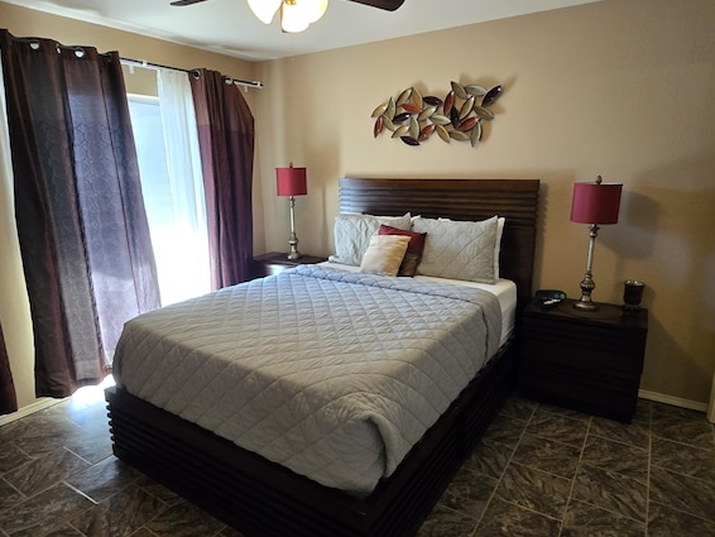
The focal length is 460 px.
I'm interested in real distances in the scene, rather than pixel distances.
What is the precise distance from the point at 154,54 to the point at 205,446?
2.85 meters

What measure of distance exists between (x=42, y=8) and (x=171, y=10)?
28.1 inches

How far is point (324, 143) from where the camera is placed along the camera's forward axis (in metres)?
3.98

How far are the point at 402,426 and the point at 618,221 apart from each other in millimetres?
2033

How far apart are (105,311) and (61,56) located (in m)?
1.57

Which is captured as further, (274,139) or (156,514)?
(274,139)

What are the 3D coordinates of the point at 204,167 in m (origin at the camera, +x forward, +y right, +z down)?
(3.68, -1.23, -0.81)

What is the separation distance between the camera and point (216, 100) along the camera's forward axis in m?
3.67

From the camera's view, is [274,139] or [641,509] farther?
[274,139]

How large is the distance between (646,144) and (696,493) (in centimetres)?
187

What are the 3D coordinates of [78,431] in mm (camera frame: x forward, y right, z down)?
(2665, -1636, 958)

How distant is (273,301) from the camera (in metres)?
2.60

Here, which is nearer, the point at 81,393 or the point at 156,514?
the point at 156,514

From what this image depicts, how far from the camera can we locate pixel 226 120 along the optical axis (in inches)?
150

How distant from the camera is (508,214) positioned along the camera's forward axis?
10.3ft

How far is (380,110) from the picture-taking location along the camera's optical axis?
141 inches

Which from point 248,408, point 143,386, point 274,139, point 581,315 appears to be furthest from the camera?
point 274,139

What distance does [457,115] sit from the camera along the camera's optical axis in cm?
327

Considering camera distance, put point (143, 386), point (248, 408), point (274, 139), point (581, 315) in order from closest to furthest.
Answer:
point (248, 408) < point (143, 386) < point (581, 315) < point (274, 139)

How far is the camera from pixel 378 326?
2196 mm

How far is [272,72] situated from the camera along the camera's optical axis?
414cm

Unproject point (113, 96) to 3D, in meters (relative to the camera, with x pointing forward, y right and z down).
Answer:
(2.98, -1.58, -1.11)

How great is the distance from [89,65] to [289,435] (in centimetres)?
259
